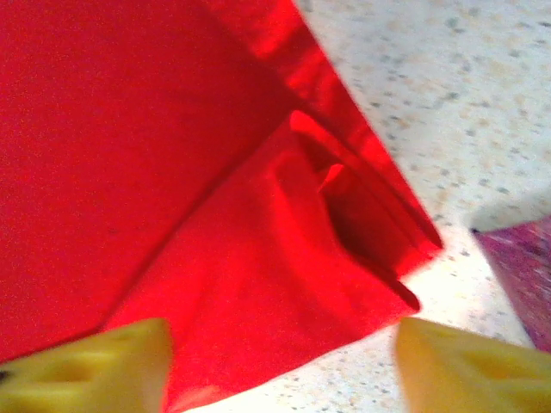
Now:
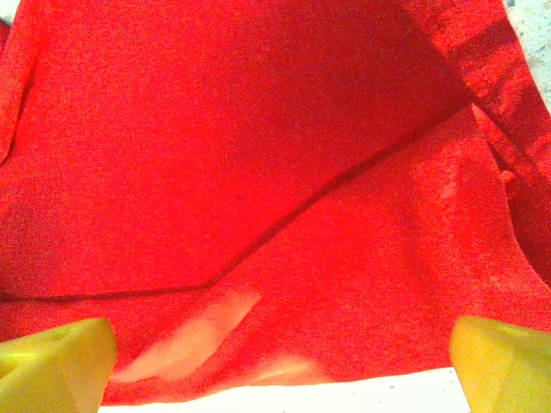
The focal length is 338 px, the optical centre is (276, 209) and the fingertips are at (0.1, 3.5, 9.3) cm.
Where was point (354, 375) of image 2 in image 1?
[257, 380]
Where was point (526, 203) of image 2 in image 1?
[358, 190]
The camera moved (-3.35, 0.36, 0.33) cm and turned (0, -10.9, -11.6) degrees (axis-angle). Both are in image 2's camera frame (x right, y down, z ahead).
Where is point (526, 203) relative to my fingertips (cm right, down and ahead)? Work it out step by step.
In image 1: (358, 190)
Lens distortion: small
With the camera's turn undone = (358, 190) rotated by (0, 10.9, 11.6) degrees = (432, 214)
Shift in x = 432 - 526 = -94 px
Pixels from centre = 432 - 276 = 156 px
Depth = (focal length × move right - pixels from centre × move ahead) / shift = (338 × (-3.35) - 156 × 0.33) / (-94) = (-1132.3 - 51.48) / (-94) = -1183.78 / (-94) = 12.6 cm
Right of the camera = (x - centre x) × depth / focal length = (526 - 276) × 12.6 / 338 = 9.3 cm
Down from the camera = (y - centre y) × depth / focal length = (203 - 209) × 12.6 / 338 = -0.2 cm
Offset = (right, down, depth) - fingertips = (9.3, -0.2, 12.6) - (0.1, 3.5, 9.3) = (9.2, -3.7, 3.3) cm
If I closed now, would that point be between the fingertips? no
